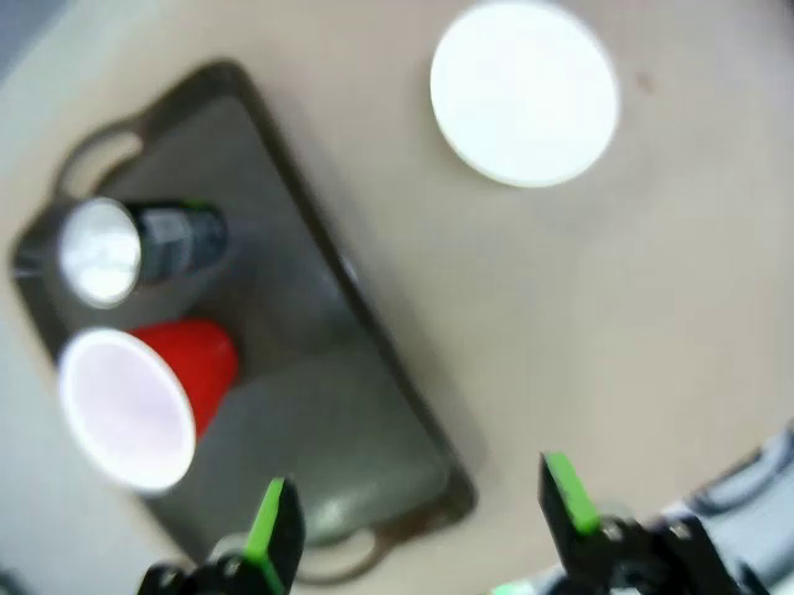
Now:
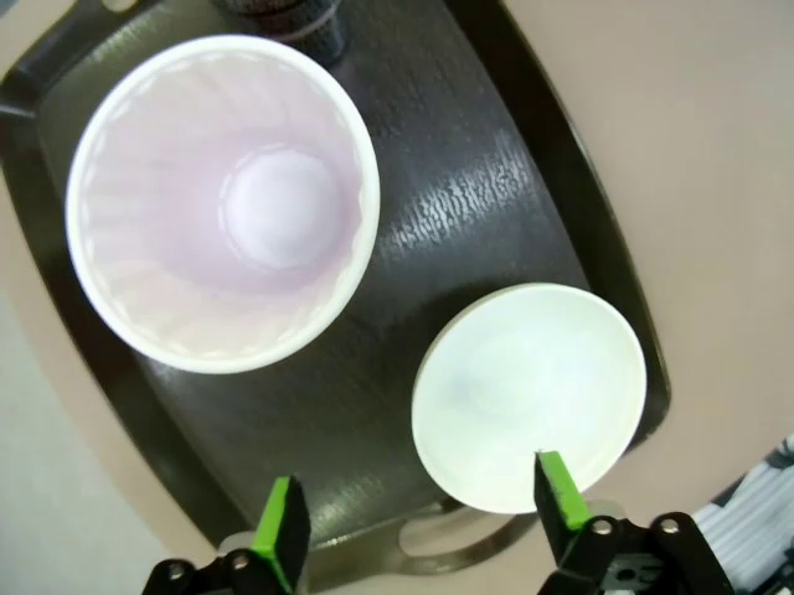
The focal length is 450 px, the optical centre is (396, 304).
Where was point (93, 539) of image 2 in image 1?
[110, 539]
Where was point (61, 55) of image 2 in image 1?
[49, 231]
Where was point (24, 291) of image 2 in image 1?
[53, 383]
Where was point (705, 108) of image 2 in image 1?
[538, 252]
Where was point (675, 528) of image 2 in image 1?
on the gripper
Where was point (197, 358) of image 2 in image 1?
[134, 475]
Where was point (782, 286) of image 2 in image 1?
[631, 397]
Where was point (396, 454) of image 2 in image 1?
hidden
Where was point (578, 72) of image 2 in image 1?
[403, 244]
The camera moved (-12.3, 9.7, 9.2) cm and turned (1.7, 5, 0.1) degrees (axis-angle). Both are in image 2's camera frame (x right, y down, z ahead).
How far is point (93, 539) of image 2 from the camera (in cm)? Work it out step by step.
Same point in image 1: (110, 539)
Lens distortion: too large to triangulate
Depth by eye ~ 26.2 cm
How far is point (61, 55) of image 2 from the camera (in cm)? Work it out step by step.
Same point in image 1: (49, 231)
Lens distortion: too large to triangulate
Depth by eye ~ 18.6 cm
